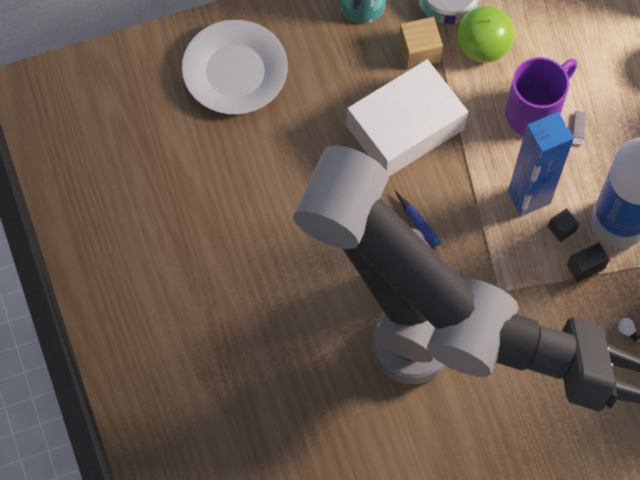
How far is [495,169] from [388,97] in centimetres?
17.6

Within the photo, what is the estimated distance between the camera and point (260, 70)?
2433 millimetres

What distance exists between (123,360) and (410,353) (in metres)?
0.381

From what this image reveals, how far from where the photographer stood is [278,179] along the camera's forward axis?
93.61 inches

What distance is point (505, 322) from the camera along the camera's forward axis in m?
1.988

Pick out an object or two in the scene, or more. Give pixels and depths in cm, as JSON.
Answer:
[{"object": "block", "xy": [588, 262], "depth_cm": 229.6}, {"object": "bulb", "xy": [628, 329], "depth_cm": 228.7}]

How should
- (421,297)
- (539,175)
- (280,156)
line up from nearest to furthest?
(421,297), (539,175), (280,156)

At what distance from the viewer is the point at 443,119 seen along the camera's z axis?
7.705 feet

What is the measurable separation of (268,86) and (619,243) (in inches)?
20.55

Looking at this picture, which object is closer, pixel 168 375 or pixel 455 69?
pixel 168 375

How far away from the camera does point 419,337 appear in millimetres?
2135

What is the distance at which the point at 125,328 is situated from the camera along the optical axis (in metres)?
2.297

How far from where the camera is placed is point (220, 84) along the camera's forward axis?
2.424 meters

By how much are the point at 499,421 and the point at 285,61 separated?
1.897 ft

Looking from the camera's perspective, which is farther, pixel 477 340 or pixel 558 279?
pixel 558 279

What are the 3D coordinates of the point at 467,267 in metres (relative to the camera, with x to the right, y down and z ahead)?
(0.196, 0.037, 2.335)

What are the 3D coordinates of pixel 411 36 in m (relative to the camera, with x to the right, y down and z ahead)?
(0.125, -0.278, 2.407)

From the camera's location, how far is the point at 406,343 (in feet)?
7.055
